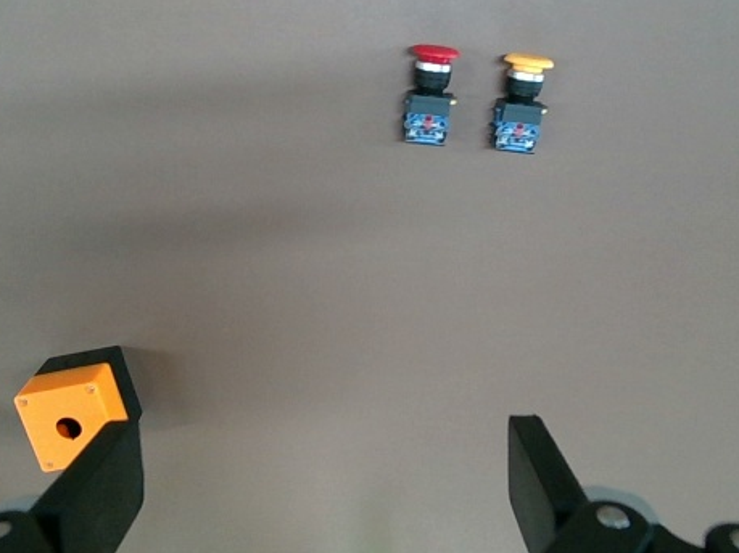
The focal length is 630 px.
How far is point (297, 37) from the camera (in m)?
0.506
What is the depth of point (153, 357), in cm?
58.0
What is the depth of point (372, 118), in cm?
52.6
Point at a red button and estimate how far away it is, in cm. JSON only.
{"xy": [429, 53], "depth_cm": 48.6}
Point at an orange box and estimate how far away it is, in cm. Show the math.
Location: (63, 407)
Edges: (26, 432), (118, 393)
Size in the image = sqrt((118 - 26)**2 + (432 - 393)**2) = 100 px
True size ~ 8.1 cm
Depth = focal length * true size / size in the image = 630 * 8.1 / 100 = 51.0 cm
